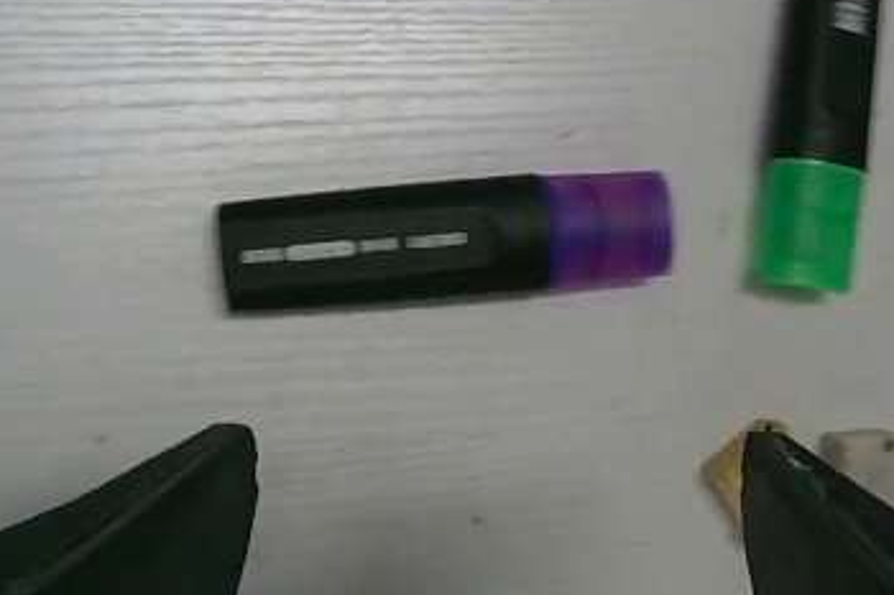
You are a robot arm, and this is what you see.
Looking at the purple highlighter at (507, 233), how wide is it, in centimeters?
Approximately 2.5 cm
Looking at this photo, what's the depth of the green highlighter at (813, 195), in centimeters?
Approximately 25.3 cm
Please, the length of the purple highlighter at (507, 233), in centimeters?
Approximately 10.3 cm
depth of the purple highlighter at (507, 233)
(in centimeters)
Approximately 22.6 cm
